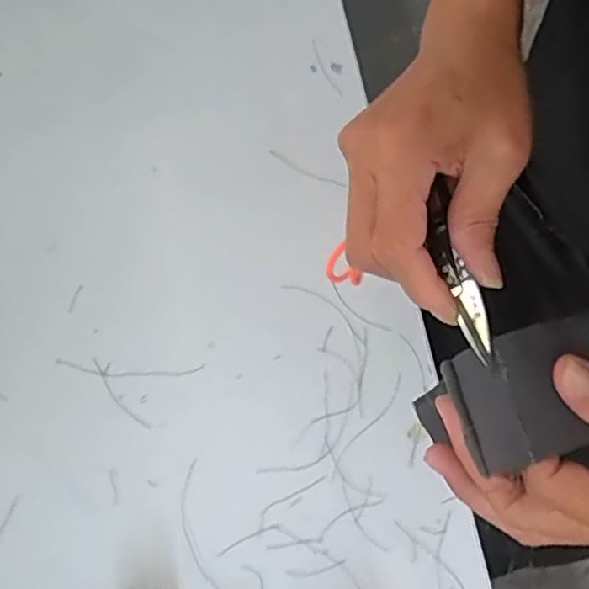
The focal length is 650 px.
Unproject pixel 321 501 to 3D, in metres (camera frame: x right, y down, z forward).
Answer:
(0.016, 0.115, 0.380)

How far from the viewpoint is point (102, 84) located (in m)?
0.474

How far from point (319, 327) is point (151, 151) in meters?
0.172

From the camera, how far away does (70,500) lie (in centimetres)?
39.6

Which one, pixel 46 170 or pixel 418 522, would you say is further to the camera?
pixel 46 170

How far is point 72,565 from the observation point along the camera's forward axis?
38.7cm

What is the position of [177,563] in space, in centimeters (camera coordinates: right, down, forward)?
(-6.3, 14.5, 38.0)

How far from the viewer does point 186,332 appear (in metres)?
0.412

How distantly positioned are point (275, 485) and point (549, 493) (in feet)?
0.615

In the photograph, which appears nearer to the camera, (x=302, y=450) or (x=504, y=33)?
(x=504, y=33)

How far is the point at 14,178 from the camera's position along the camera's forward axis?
460mm

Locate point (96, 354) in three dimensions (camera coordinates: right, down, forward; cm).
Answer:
(-12.1, 3.5, 41.5)

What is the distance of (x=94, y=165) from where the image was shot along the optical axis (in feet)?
1.481

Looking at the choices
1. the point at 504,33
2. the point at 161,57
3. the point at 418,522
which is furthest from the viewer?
the point at 161,57

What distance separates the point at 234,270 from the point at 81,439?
133 millimetres

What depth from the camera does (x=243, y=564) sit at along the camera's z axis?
0.376 metres

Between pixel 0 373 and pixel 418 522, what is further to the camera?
pixel 0 373

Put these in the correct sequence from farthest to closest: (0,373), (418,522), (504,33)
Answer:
(0,373) > (418,522) > (504,33)

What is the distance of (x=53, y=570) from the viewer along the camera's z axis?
1.269ft

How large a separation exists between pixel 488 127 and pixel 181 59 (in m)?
0.311

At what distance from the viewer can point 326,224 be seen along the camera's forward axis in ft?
1.372

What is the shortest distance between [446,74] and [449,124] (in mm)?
21

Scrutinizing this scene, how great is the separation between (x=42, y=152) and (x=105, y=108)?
0.053m
